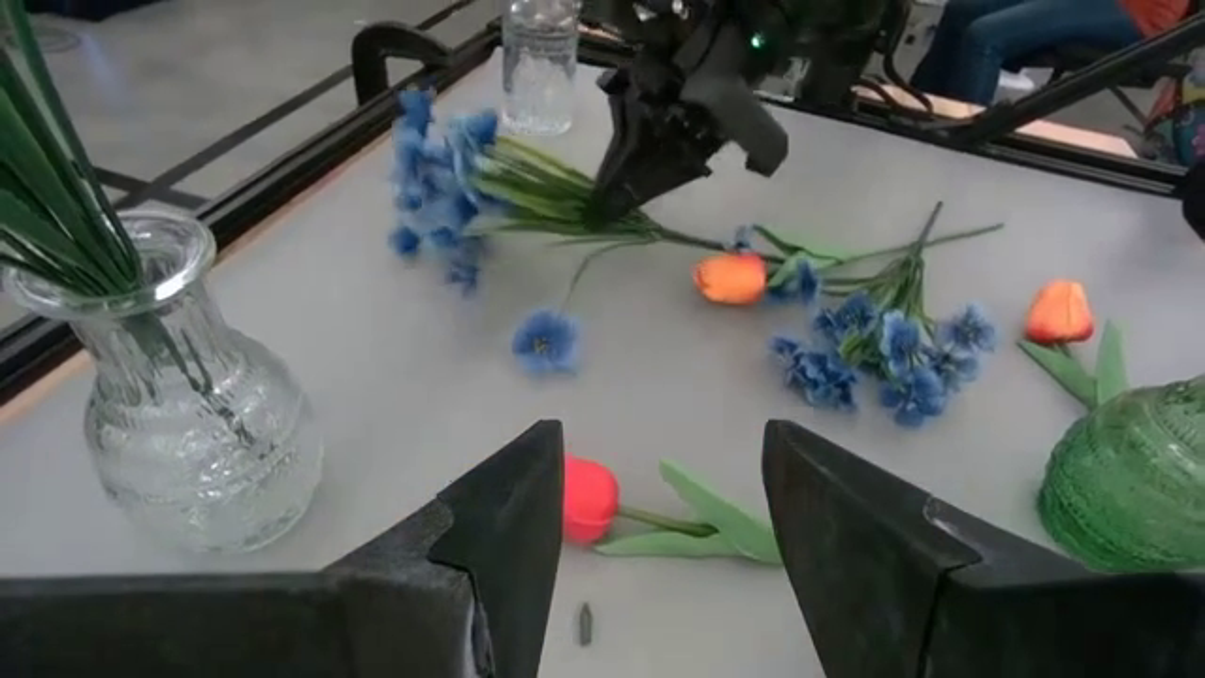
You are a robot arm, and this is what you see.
Query: Is the orange tulip seen at (729, 274) skinnier than 4.4 cm?
Result: Yep
Query: depth check: moving the orange tulip seen at (729, 274) to the red tulip seen at (592, 486), does it go closer to the camera or farther from it?
Result: closer
Query: Horizontally in the photo, is the path from the red tulip seen at (592, 486) to the green vase to the right or to the left?
Result: right
Query: in the image, relative to the orange tulip seen at (729, 274), is the green vase left or right?
Result: right
Query: Which is true of the orange tulip seen at (729, 274) compared with the green vase: it is farther from the camera, or it is closer to the camera?
Result: farther
Query: To reach the green vase, does the green leaf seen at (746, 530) need to go left or right, judging by the image?
Result: right
Query: Judging by the image, which way, down or up, should the orange tulip seen at (729, 274) go to reach the green leaf?
Result: down
Query: On screen, must the orange tulip seen at (729, 274) move down or up to reach the green vase?
Result: down
